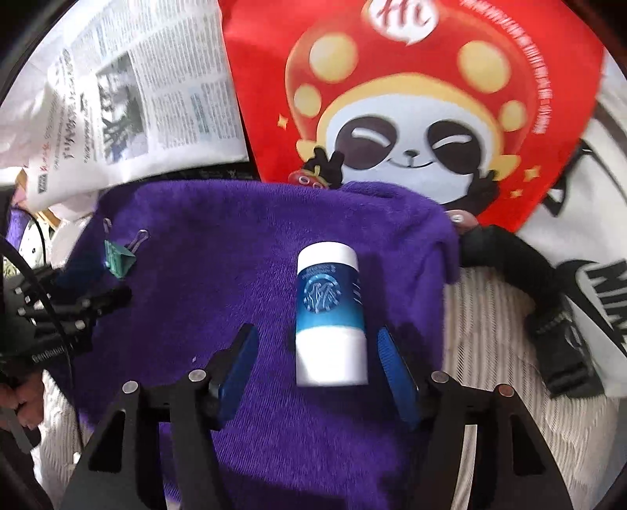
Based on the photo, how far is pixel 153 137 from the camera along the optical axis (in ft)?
0.483

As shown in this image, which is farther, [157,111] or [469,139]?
[157,111]

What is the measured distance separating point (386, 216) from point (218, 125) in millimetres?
139

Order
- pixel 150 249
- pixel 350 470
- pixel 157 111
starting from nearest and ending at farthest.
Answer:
pixel 350 470
pixel 157 111
pixel 150 249

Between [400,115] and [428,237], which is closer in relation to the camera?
[400,115]

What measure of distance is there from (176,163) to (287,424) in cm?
21.2

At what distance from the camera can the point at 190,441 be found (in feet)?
0.145

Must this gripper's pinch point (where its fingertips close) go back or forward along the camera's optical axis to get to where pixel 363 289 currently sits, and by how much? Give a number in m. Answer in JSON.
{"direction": "forward", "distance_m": 0.024}

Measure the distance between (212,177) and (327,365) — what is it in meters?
0.175

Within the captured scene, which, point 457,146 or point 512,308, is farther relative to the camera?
point 512,308

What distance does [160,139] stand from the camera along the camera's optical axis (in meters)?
0.150

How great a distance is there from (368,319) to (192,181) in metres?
0.176

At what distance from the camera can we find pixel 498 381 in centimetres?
11.9

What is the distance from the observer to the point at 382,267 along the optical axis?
158 millimetres

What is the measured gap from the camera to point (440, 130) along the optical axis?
108mm

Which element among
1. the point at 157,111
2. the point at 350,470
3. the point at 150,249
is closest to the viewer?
the point at 350,470

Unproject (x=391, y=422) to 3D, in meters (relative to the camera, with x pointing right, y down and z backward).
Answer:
(0.042, 0.089, -0.112)

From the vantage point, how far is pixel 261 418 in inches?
4.63

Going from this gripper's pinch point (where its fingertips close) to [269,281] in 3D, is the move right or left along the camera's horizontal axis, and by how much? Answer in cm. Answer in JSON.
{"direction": "left", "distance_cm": 3.4}

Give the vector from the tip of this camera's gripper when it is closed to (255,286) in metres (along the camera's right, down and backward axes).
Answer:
(-0.044, -0.023, -0.030)

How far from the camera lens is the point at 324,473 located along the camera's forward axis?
99 mm

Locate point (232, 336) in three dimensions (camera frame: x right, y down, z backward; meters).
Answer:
(-0.055, 0.044, -0.143)

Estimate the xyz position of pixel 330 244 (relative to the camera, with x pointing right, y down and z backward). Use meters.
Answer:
(0.007, -0.012, -0.133)

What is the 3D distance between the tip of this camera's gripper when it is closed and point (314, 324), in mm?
19

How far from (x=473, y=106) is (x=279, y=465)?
226 mm

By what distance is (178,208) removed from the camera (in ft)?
0.601

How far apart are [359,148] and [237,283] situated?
0.396 ft
